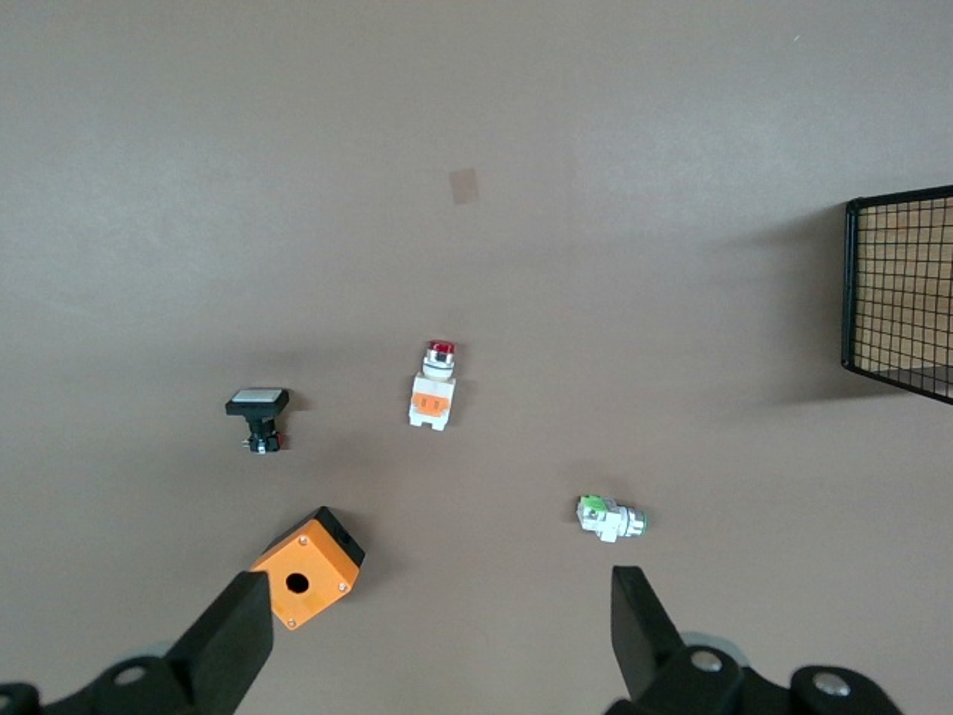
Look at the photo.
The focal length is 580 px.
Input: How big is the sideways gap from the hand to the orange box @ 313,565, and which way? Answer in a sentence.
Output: The left/right displacement of the orange box @ 313,565 relative to the tool tip is 14.6 centimetres left.
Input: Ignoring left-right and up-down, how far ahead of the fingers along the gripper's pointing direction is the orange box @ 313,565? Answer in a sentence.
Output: The approach depth from the fingertips to the orange box @ 313,565 is about 35.7 centimetres.
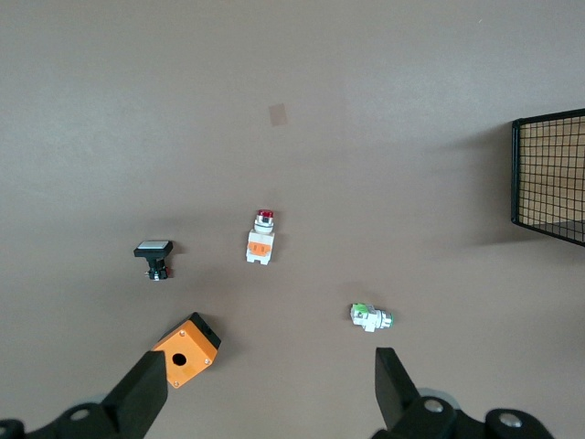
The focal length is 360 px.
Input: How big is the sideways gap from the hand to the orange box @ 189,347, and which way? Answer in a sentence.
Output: The left/right displacement of the orange box @ 189,347 relative to the tool tip is 15.0 centimetres left.
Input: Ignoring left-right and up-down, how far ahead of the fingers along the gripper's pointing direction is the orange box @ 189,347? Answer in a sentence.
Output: The approach depth from the fingertips to the orange box @ 189,347 is about 35.7 centimetres.
